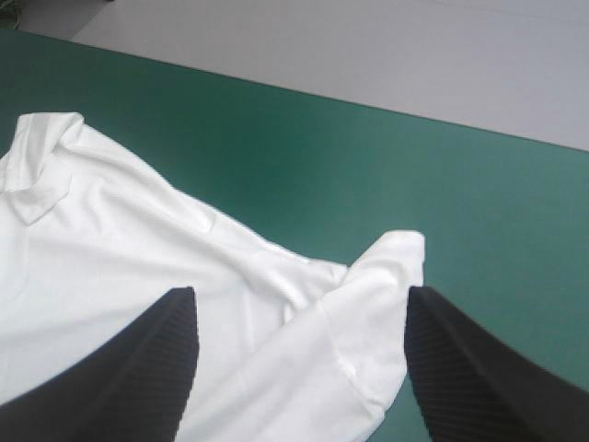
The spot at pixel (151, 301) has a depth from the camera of 49 cm.
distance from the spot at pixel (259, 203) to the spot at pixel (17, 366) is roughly 30 cm
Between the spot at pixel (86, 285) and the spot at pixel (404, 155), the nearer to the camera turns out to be the spot at pixel (86, 285).
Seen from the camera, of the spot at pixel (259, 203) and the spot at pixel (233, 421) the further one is the spot at pixel (259, 203).
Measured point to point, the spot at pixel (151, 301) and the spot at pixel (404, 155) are 36 cm apart.
